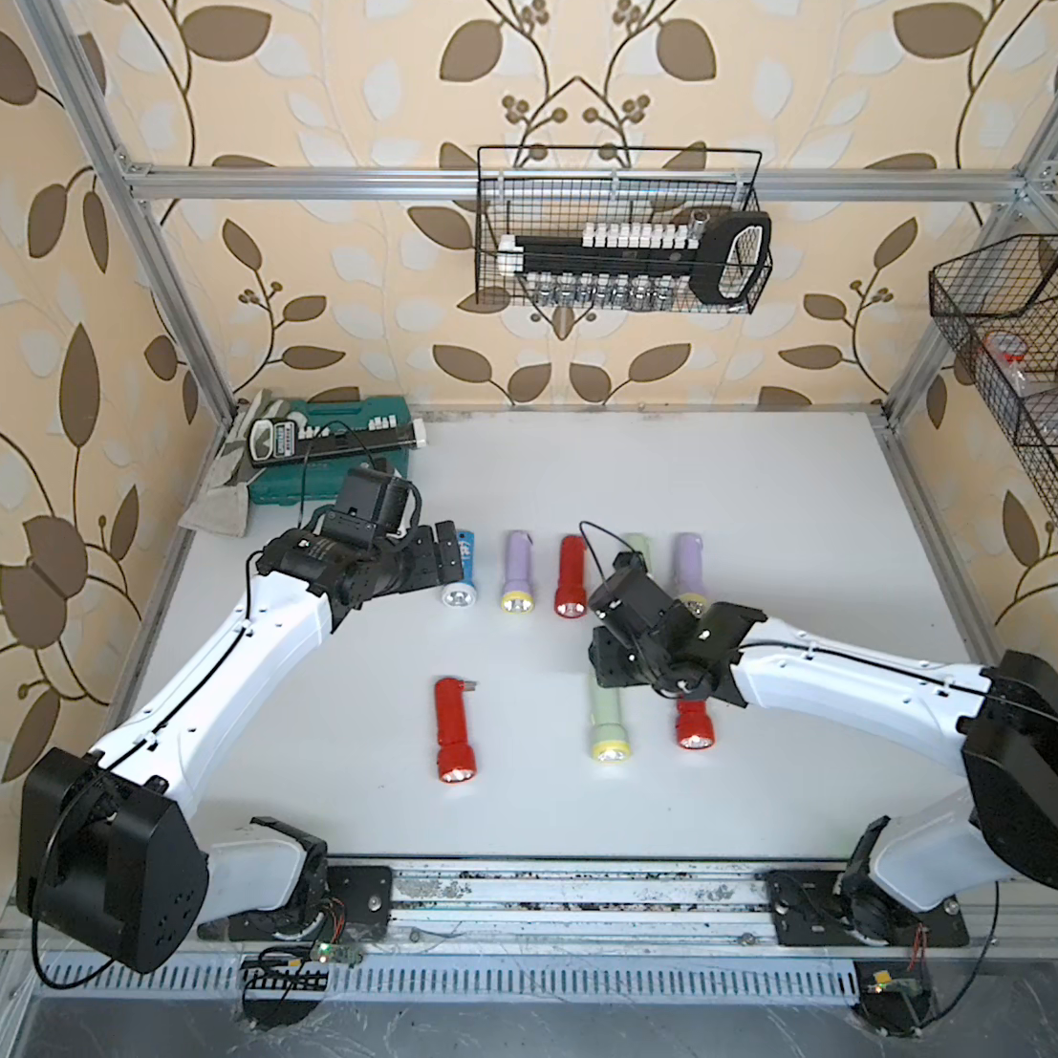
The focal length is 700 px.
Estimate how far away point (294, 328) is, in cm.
113.4
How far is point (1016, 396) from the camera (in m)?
0.72
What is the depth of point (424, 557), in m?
0.74
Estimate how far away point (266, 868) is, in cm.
60.0
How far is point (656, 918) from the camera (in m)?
0.75
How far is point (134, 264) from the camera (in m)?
1.01
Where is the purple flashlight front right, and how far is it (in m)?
(688, 550), 1.021 m
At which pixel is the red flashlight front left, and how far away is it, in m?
(457, 760), 0.836 m
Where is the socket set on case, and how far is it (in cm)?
(267, 442), 109.6 cm
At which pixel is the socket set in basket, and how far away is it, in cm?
(723, 257), 84.9 cm
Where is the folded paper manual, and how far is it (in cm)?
(223, 508), 109.3 cm
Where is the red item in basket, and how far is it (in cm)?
(1009, 351), 81.6 cm
